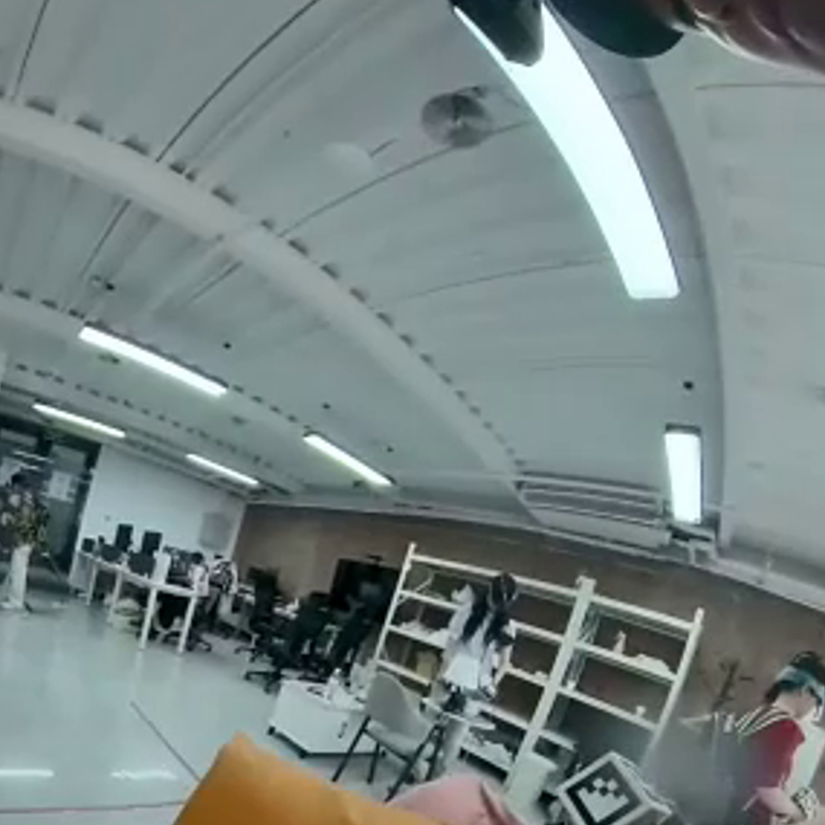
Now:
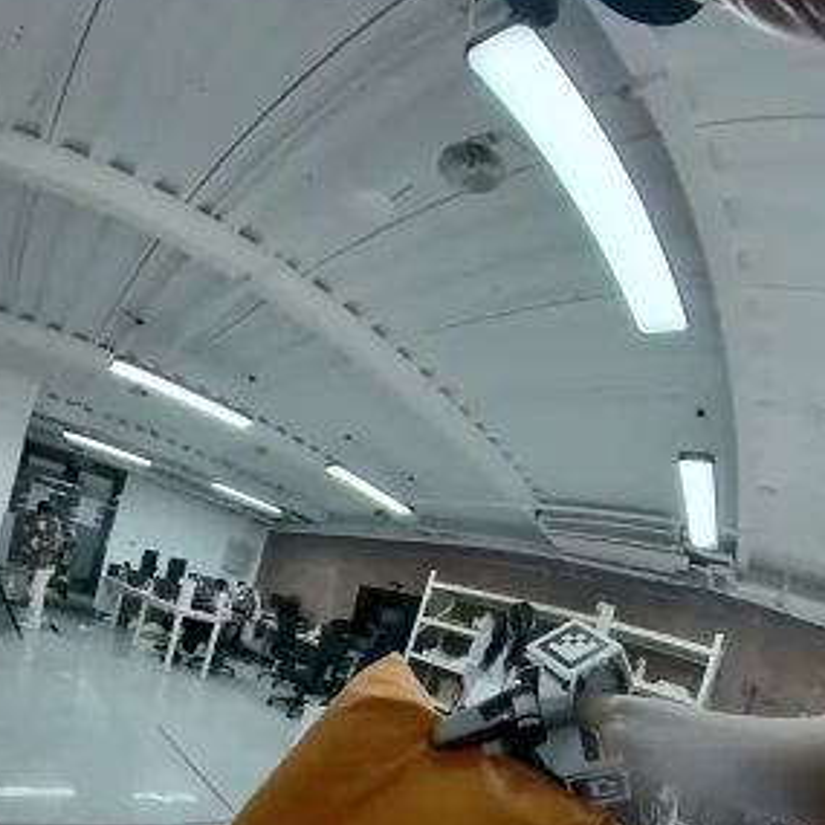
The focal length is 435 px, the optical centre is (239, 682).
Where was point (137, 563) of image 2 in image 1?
[111, 537]
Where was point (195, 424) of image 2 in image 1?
[169, 393]
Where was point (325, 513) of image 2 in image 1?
[303, 485]
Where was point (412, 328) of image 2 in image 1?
[392, 292]
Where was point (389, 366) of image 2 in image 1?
[368, 332]
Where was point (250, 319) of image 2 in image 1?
[225, 283]
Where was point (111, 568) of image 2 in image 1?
[85, 543]
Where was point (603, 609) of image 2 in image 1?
[584, 583]
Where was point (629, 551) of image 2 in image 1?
[611, 525]
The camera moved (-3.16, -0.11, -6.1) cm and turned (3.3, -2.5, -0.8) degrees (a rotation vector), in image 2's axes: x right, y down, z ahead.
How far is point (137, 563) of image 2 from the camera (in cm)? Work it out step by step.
Match in image 1: (111, 537)
Lens distortion: small
With the camera's turn undone = (111, 537) rotated by (-3.3, 2.5, 0.8) degrees = (135, 564)
Parallax in x = 135 − 137 = -2 px, too small to triangulate
Depth ≈ 557.9 cm
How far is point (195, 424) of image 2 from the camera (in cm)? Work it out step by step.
Match in image 1: (169, 393)
Lens distortion: too large to triangulate
Depth ≈ 452.0 cm
